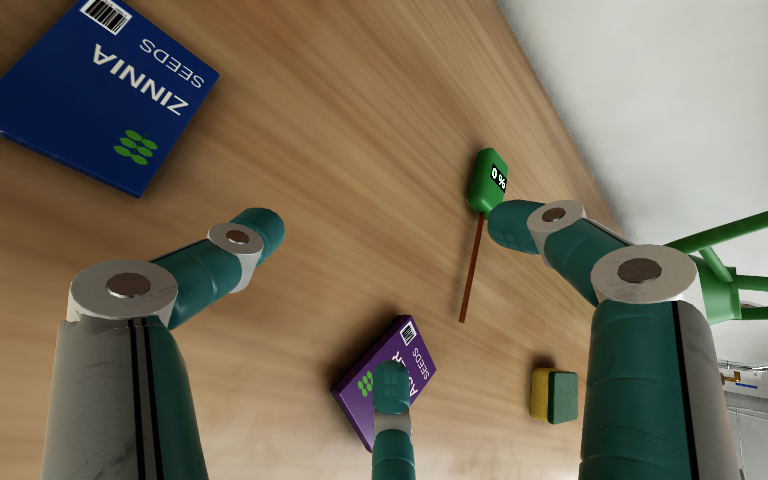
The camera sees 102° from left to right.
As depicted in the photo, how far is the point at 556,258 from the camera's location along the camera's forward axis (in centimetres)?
8.8

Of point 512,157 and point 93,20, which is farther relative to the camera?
point 512,157

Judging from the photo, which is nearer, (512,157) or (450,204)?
(450,204)

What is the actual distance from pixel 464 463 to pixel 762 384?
2.797 metres

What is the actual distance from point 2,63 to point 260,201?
0.120 metres

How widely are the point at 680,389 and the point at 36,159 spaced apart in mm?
226

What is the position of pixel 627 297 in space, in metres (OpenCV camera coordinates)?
(0.049, 0.011, 0.063)

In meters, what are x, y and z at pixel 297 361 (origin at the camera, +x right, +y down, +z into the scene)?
(-0.059, 0.082, 0.212)

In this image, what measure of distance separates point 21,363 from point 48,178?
0.080 metres

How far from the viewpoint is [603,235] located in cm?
8.0

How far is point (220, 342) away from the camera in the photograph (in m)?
0.182

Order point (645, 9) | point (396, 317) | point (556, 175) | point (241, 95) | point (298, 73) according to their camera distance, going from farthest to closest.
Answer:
point (556, 175)
point (645, 9)
point (396, 317)
point (298, 73)
point (241, 95)

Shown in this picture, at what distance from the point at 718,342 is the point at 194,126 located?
2196 millimetres

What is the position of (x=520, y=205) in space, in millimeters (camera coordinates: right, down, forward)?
(47, -12, 109)

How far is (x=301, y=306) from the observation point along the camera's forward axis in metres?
0.217

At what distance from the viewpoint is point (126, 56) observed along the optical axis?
0.509 ft

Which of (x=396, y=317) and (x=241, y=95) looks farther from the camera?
(x=396, y=317)

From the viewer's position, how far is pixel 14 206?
5.26 inches

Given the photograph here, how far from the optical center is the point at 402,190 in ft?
0.968

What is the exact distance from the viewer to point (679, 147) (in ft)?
1.977

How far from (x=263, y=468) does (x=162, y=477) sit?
18.8 cm

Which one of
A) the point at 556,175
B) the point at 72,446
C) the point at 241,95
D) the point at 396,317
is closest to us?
the point at 72,446

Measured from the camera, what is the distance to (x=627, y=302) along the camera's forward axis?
0.062 m
